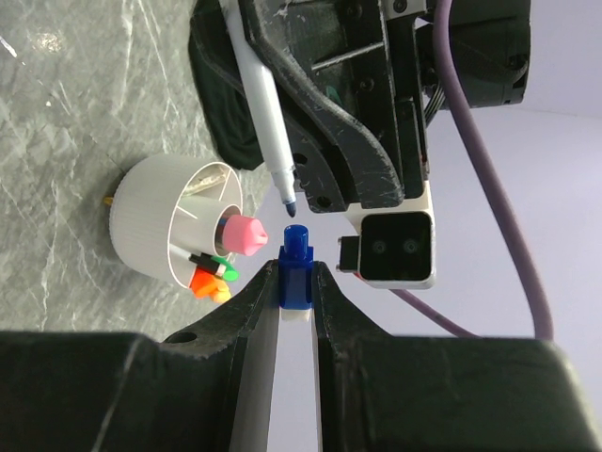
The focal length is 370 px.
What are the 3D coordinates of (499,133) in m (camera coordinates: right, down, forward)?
(0.424, -0.200, 0.812)

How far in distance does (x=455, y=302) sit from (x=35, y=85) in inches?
25.18

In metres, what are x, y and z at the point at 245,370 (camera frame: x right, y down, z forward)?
(-0.012, 0.027, 0.069)

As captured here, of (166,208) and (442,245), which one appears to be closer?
(166,208)

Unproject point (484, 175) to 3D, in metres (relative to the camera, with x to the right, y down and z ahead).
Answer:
(0.069, -0.019, 0.143)

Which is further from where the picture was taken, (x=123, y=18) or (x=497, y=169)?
(x=497, y=169)

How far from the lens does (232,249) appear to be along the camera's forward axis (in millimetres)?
403

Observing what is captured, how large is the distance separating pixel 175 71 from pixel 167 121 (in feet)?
0.201

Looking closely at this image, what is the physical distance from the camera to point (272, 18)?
103mm

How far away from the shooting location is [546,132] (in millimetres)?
801

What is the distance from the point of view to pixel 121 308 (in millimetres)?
455

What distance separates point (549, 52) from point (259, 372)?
859 millimetres

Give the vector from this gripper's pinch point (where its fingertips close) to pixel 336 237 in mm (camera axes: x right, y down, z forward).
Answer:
(61, 9, 581)

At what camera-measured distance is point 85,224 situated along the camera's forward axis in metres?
0.377

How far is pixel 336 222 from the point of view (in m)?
0.746

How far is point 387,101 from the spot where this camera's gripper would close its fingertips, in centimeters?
8.6

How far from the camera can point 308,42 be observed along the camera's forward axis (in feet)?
0.408

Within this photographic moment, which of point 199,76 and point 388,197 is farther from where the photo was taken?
point 199,76

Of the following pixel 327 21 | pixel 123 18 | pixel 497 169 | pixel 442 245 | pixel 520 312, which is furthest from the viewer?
pixel 497 169

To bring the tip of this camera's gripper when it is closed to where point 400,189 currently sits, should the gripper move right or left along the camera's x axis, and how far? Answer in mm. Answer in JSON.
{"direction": "right", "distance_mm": 50}

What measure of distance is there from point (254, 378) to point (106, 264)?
1.322 feet

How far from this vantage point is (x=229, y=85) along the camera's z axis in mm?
541

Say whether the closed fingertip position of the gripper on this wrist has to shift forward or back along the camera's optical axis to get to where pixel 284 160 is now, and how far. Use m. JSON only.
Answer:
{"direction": "back", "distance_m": 0.030}

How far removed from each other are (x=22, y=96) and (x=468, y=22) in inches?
13.10

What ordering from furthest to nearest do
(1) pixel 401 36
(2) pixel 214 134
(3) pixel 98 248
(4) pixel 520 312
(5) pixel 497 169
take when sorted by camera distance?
1. (5) pixel 497 169
2. (4) pixel 520 312
3. (2) pixel 214 134
4. (3) pixel 98 248
5. (1) pixel 401 36

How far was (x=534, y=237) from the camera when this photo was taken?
683 mm
